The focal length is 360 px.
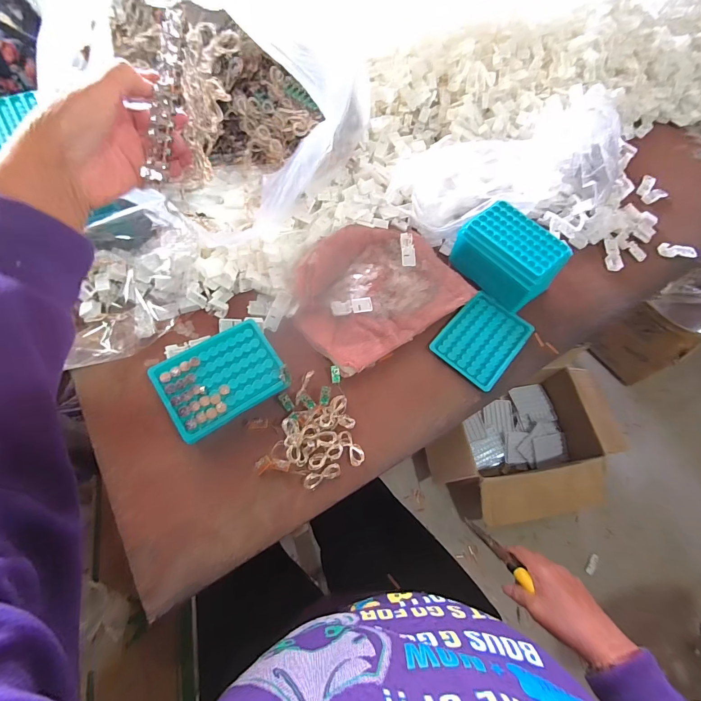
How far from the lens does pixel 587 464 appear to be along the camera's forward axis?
1025 millimetres

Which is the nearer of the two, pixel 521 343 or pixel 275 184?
pixel 275 184

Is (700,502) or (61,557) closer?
(61,557)

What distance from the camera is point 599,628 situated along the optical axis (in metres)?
0.361

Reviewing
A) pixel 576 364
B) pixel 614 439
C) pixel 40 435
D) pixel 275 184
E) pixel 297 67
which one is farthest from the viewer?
pixel 576 364

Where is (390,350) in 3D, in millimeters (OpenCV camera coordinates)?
(52, 0, 475)

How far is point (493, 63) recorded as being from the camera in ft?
2.305

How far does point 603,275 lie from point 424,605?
0.543 meters

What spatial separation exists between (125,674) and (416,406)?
0.582 meters

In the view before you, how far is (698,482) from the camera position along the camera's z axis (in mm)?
1223

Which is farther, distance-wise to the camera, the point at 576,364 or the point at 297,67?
the point at 576,364

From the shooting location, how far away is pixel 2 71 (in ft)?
1.689

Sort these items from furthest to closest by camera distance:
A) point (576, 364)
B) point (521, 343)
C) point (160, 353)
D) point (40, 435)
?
point (576, 364)
point (521, 343)
point (160, 353)
point (40, 435)

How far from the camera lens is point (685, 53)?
0.769 m

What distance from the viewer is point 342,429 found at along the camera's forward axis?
42.6 cm

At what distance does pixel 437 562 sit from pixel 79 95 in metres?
0.663

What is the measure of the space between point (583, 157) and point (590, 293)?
0.708 ft

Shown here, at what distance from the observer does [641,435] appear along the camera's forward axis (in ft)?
3.998

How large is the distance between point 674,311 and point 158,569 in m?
1.581

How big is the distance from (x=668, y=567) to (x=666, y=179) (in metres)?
1.148

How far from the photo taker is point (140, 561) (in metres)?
0.357

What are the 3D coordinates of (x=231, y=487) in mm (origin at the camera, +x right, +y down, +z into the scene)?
(-130, 150, 395)

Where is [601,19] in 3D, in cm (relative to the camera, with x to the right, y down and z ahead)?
(50.9, -67.3, 73.4)
